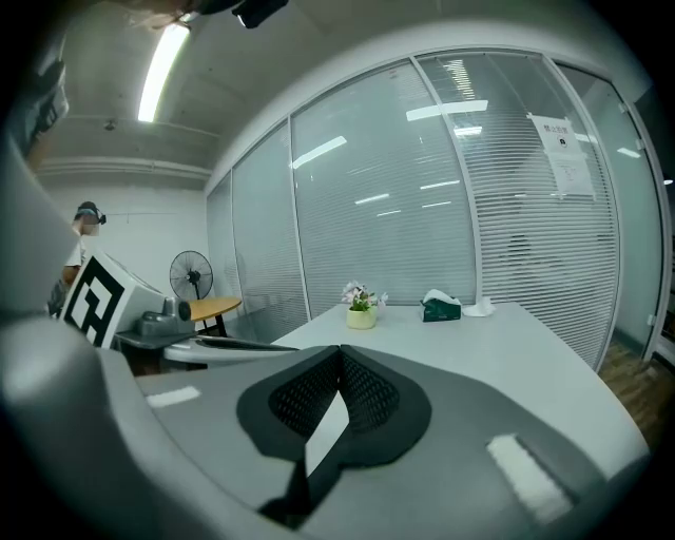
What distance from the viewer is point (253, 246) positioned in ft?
4.795

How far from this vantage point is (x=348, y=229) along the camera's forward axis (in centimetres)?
93.3

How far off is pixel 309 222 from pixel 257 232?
65.5 centimetres

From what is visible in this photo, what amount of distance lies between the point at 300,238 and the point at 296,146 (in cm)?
75.6

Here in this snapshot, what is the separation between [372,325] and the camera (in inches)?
24.65

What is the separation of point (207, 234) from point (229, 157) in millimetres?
1333

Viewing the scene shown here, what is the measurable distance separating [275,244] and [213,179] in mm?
2030

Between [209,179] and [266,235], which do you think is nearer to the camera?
[266,235]

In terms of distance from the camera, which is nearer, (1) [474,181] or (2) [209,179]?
(1) [474,181]

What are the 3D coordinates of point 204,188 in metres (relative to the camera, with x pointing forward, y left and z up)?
(2.206, 2.473, 1.450)

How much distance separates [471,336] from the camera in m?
0.399

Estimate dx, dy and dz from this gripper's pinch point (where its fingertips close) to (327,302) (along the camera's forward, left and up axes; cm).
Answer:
(97.2, 7.8, -18.4)

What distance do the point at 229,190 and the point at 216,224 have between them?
0.599 metres

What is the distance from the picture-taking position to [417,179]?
0.704 meters

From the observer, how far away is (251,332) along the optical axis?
175.2cm

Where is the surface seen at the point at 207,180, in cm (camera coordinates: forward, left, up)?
(212.3, 233.8, 153.4)

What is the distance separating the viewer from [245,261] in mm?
1580

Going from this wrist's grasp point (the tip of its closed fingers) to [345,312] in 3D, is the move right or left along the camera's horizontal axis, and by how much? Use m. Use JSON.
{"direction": "right", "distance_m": 0.038}

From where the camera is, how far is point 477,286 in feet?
2.008

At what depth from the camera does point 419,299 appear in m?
0.778

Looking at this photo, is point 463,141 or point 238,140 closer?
point 463,141

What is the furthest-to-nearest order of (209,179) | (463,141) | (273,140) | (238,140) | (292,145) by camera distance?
(209,179), (238,140), (273,140), (292,145), (463,141)

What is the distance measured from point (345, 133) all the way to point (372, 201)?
52.6 cm

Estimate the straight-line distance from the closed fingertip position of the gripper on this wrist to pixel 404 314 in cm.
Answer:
68.3

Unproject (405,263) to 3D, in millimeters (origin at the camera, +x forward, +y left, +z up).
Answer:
(793, -341, 24)

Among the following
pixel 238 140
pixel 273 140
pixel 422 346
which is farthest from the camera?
pixel 238 140

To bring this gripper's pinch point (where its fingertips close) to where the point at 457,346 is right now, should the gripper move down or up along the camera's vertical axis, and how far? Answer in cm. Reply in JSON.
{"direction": "down", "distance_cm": 18.0}
